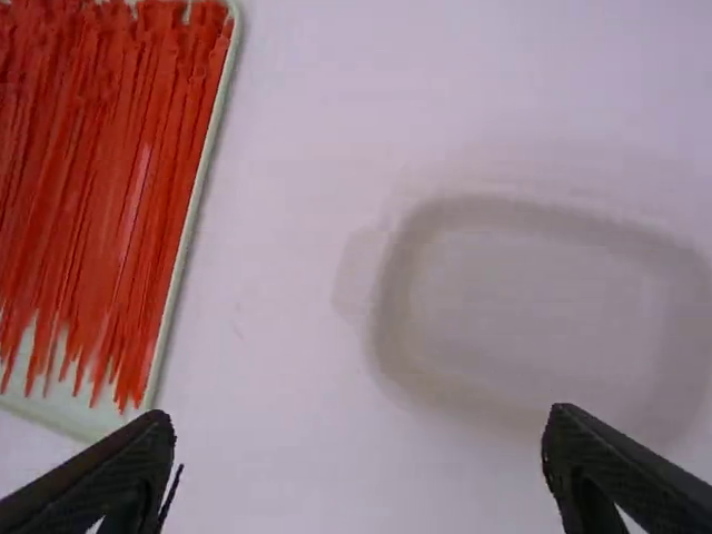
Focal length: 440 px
Prompt: whether the point at 289,18 is farther from the viewer than the point at 670,200
Response: Yes

Prompt: depth check: the white dish near 534,310 vs the point at 58,501, which is farther
Reply in plain English.
Response: The white dish near 534,310, by depth.

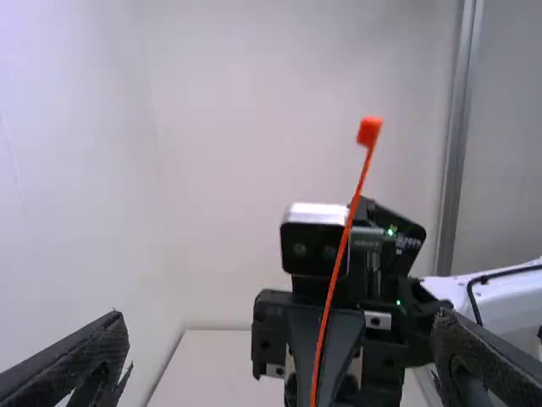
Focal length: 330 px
Prompt: whether the point at 400,390 is farther from the viewer than the point at 48,292
Response: No

Prompt: depth check: the point at 19,289 vs the point at 267,173, which is farther
Reply in plain English.
Response: The point at 267,173, by depth.

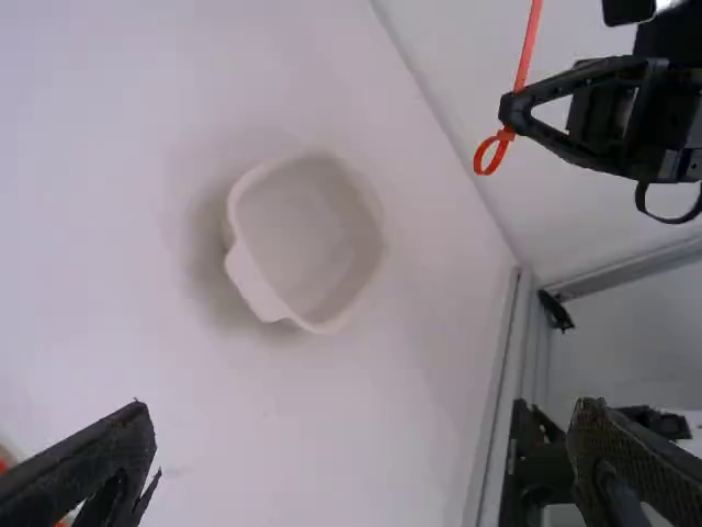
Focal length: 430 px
Prompt: whether the worktop near 109,164 is farther from the viewer than the point at 293,407
Response: No

Prompt: depth check: the point at 36,318 vs the point at 398,497, which is farther
Reply in plain English.
Response: The point at 398,497, by depth.

